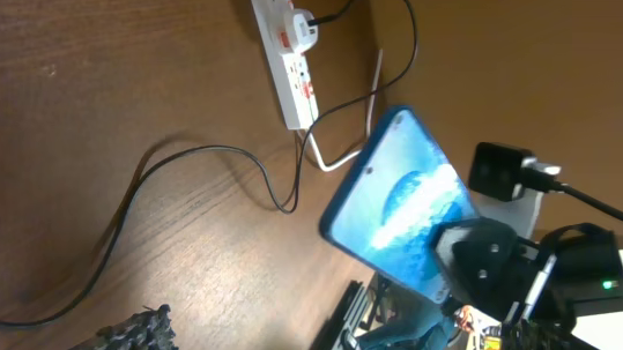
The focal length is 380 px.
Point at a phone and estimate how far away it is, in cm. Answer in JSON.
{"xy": [402, 192], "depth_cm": 19.7}
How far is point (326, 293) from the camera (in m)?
0.65
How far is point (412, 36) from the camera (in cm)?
78.9
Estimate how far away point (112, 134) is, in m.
0.31
